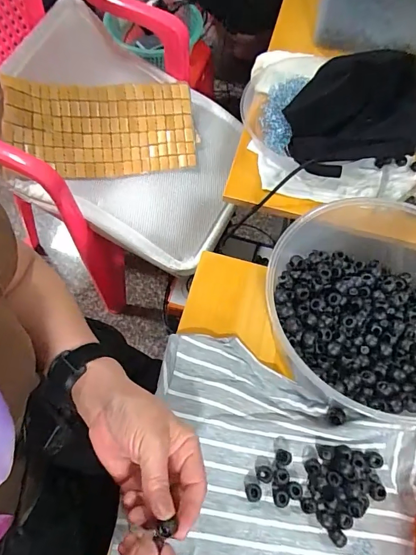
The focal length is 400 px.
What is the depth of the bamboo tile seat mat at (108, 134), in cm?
78.0
